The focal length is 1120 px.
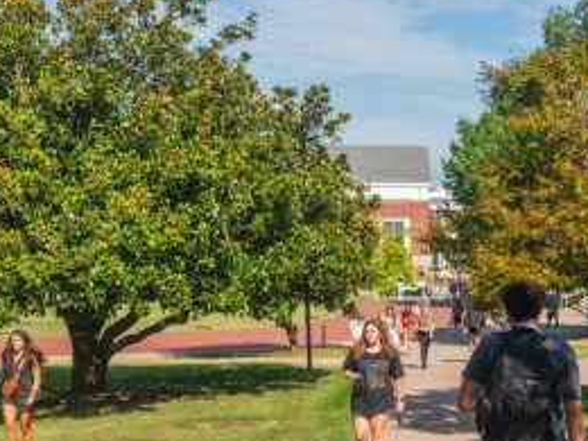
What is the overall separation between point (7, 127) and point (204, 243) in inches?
148

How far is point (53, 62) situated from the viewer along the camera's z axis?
20033 mm

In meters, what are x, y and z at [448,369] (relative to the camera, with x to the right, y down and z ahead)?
(3.58, 3.45, 25.50)

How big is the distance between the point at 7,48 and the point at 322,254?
21.4 feet

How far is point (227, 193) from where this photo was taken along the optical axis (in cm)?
1920

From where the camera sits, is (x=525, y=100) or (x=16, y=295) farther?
(x=525, y=100)

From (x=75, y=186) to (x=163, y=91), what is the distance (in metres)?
3.26

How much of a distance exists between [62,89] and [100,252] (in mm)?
3583

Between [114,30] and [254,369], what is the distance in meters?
9.57

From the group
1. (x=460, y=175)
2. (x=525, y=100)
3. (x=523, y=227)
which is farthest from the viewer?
(x=460, y=175)

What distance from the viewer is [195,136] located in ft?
65.6

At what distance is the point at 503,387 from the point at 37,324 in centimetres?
4766

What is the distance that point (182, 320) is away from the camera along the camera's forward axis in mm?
19302

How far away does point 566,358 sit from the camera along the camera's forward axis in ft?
18.4

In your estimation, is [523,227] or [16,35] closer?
[523,227]

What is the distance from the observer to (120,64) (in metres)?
21.3

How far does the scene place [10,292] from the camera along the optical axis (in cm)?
1759

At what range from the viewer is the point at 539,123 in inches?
603

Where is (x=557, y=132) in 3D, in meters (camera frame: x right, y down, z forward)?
(3.72, -1.25, 15.57)

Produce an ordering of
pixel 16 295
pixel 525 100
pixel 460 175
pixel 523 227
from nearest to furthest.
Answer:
pixel 523 227, pixel 16 295, pixel 525 100, pixel 460 175

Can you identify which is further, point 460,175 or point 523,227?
point 460,175

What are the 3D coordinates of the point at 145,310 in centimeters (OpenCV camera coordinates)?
(-244, 153, 1911)

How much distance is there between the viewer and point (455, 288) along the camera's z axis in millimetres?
47832
